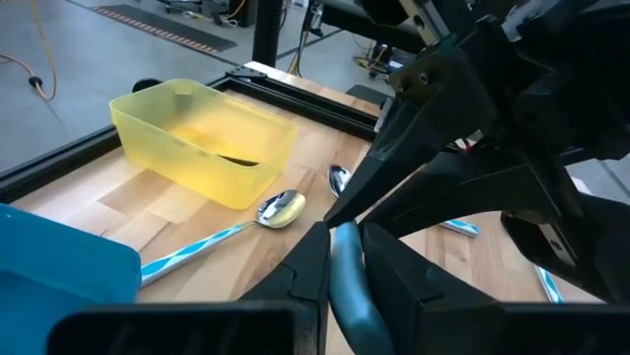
How much further away from here is point 31,147 than point 591,93? Tell me briefly.
=> Something like 1444 mm.
I'm trying to figure out if point 83,31 or point 183,174 is closer to the camera. Which? Tell me briefly.
=> Point 183,174.
Give me the range from the camera to point 158,148. Tell me briefly.
=> Maybe 340 mm.
